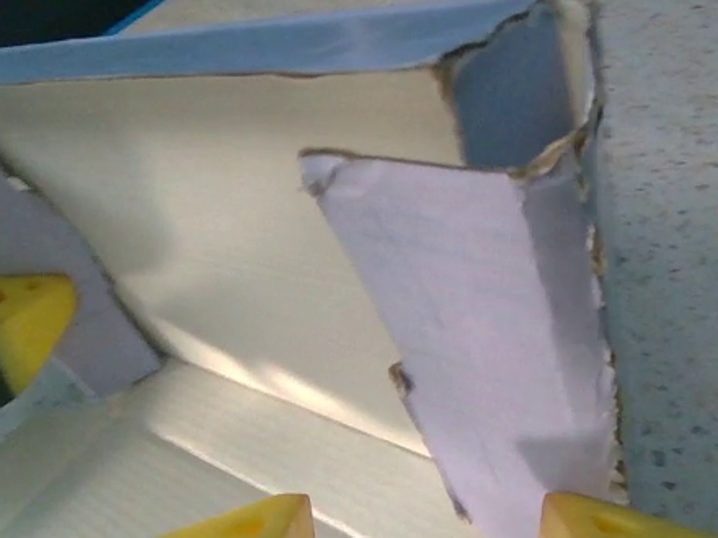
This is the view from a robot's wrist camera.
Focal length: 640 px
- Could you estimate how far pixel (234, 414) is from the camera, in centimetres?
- Approx. 23.0 cm
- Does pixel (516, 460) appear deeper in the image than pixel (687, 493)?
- No
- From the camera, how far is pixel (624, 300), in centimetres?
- Approx. 19.3 cm
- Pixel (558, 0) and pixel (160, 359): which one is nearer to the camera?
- Pixel (558, 0)
